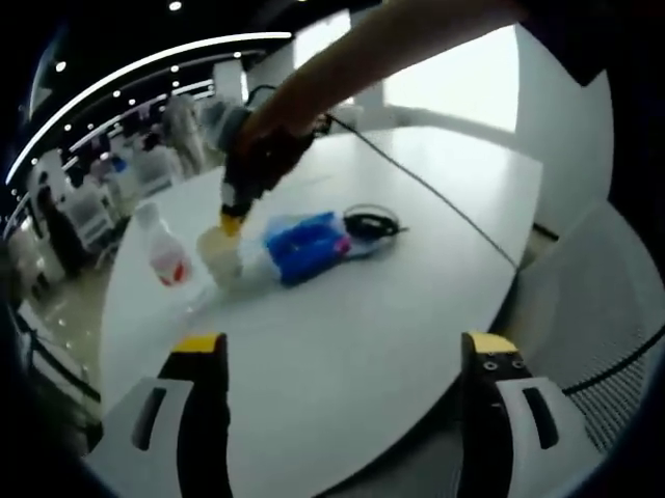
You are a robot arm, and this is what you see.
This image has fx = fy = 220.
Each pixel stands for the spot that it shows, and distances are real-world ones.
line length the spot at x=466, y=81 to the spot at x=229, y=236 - 2.666 meters
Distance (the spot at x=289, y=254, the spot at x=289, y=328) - 0.113 meters
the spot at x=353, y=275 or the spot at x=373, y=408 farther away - the spot at x=353, y=275
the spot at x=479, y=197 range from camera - 0.532 meters
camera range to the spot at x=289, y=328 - 0.255 meters
